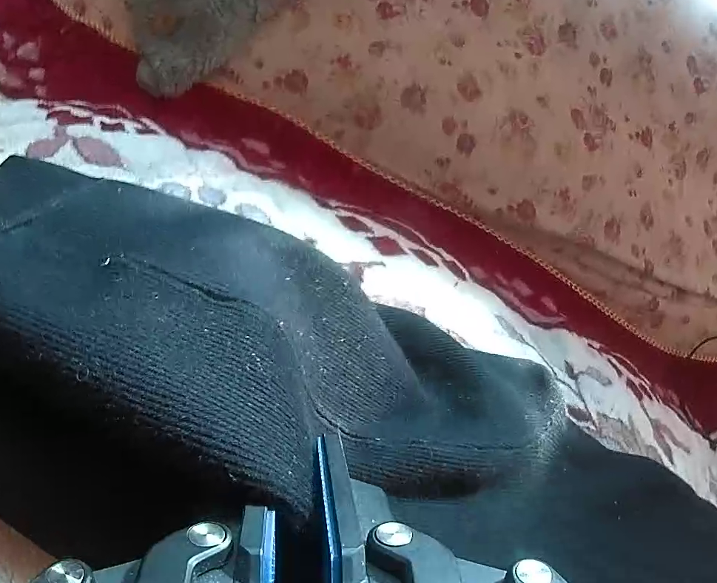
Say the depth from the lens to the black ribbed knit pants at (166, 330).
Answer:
approximately 4 in
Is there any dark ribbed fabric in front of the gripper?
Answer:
Yes, there is.
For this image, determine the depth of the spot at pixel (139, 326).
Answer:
approximately 4 in
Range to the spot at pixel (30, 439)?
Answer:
approximately 4 in
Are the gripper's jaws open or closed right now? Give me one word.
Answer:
Open
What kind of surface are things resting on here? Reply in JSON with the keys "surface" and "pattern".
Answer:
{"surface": "patterned fabric", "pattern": "floral"}
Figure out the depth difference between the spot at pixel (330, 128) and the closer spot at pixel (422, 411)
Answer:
approximately 10 in
